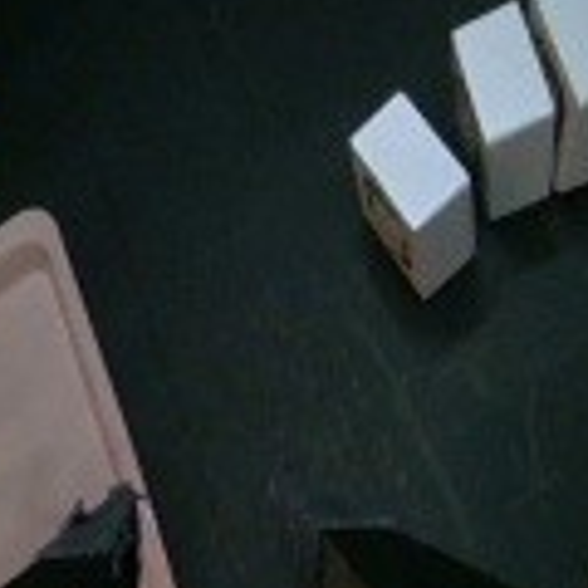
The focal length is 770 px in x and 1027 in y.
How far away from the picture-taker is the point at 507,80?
267 millimetres

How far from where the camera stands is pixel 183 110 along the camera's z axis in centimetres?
35.4

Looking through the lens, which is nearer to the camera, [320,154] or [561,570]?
[561,570]

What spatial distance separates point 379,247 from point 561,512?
3.77 inches

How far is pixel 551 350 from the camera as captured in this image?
268 mm

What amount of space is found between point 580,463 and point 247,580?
0.110 metres

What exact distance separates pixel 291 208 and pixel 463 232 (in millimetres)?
72

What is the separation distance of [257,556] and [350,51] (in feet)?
0.537

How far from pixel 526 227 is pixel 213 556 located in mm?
140

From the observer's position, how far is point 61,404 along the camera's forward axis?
0.307 metres

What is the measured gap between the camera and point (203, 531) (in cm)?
27.5

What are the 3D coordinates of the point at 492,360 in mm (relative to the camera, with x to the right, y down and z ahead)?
(65, 17, 271)

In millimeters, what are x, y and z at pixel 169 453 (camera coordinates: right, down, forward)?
(-48, 46, 290)

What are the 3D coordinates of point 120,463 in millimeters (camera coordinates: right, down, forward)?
(-66, 48, 285)

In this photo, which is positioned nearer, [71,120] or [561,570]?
[561,570]

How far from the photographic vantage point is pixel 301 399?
284mm

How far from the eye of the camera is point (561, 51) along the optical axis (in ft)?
0.862

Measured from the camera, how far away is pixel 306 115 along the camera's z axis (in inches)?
13.08

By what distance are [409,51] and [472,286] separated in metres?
0.087

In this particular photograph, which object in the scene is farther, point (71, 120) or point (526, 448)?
point (71, 120)

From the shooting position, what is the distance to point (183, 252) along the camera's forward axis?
1.064 feet
